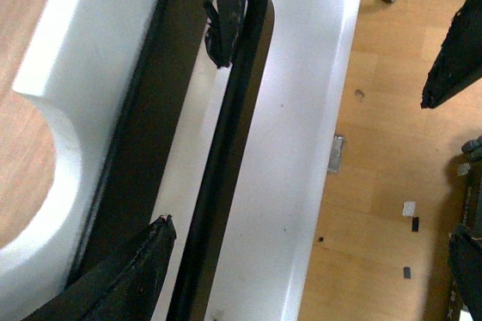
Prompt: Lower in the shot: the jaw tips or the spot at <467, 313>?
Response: The spot at <467, 313> is lower in the shot.

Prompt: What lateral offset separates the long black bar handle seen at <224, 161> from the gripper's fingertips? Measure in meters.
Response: Roughly 0.023 m left.

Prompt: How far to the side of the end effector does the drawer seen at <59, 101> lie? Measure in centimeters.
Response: Best guess: 5.6 cm left.

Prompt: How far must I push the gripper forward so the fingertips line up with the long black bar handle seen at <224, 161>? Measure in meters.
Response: Still 0.006 m.

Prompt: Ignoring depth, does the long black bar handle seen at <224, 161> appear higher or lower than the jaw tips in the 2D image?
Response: In the 2D image, the long black bar handle seen at <224, 161> appears higher than the jaw tips.

